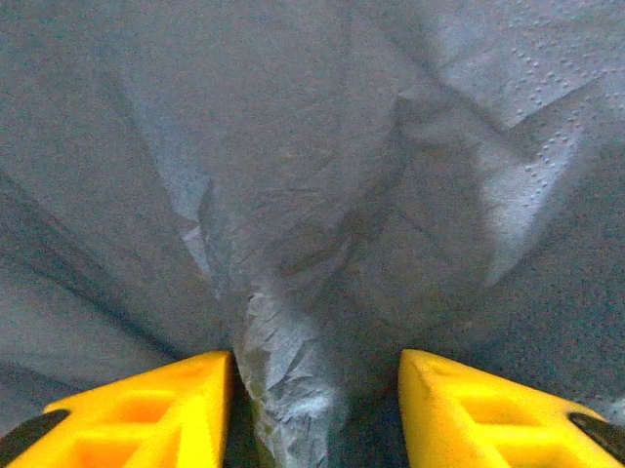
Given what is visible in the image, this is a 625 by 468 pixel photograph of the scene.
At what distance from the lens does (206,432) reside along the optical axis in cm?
7.5

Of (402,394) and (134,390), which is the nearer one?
(134,390)

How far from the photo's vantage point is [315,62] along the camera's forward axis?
0.093 meters

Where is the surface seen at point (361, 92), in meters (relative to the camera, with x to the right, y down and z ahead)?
(0.012, -0.034, 0.092)

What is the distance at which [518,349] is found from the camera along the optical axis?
9.1 centimetres

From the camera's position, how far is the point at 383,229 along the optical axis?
9.2 cm

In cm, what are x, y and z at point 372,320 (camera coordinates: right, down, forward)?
(1.5, 2.1, 9.3)

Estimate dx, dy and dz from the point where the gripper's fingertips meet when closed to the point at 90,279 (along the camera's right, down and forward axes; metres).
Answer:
(-0.056, -0.022, 0.001)

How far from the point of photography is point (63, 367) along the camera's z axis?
0.302 feet

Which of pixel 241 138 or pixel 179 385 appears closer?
pixel 179 385

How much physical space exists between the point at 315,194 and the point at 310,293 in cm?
2.4

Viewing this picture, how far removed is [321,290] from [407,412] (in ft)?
0.113

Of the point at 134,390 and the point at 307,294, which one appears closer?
the point at 134,390

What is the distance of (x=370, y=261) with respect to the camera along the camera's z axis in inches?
3.67

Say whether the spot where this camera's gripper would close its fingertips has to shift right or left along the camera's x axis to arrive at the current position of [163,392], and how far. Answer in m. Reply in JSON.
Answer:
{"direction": "left", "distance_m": 0.029}

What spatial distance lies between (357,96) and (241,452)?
89mm

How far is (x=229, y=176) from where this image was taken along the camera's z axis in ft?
0.304

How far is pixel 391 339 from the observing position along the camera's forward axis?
93 mm

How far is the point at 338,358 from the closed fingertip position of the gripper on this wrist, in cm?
0.6

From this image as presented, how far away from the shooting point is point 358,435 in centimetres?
9.4

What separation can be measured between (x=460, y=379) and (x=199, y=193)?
0.071 meters

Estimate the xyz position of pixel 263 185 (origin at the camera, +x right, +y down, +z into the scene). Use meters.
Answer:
(-0.011, -0.011, 0.091)

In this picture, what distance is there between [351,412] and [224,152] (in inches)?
2.81
